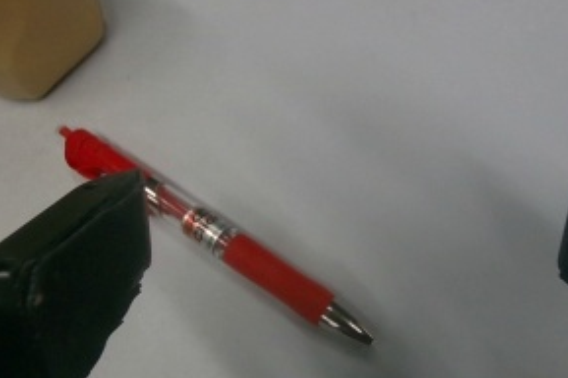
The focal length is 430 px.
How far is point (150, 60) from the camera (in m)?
0.200
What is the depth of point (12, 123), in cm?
19.0
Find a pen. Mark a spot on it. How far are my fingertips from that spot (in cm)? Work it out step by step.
Where the fingertips would meet: pixel (343, 188), depth ≈ 11.2 cm
Pen: pixel (95, 158), depth ≈ 16.5 cm
Ahead = object depth − fingertip depth = 16.5 − 11.2 = 5.3 cm
Right of the fingertips ≈ -9.2 cm
Down from the fingertips ≈ -0.8 cm
Straight-line distance = √(ahead² + right² + down²) = √(5.3² + (-9.2)² + (-0.8)²) = 10.6 cm
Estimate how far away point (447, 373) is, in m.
0.127
